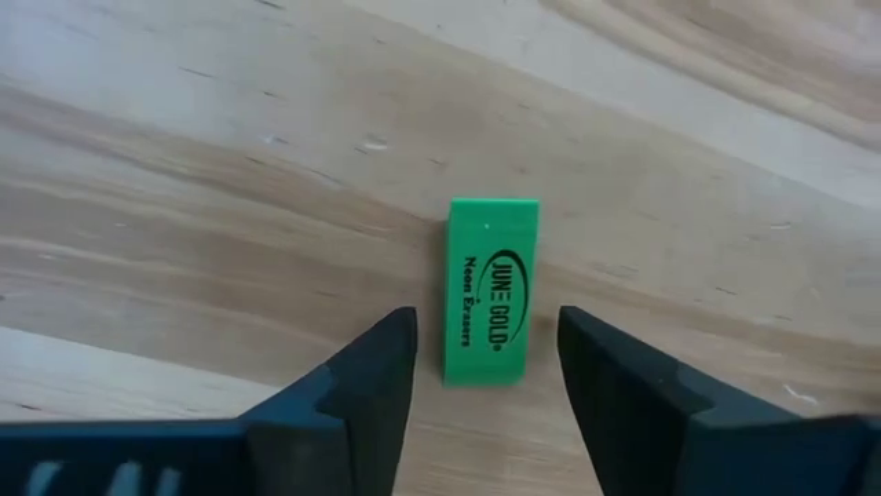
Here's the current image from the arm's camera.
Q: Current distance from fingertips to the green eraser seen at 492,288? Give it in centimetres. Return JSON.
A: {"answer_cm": 1.3}
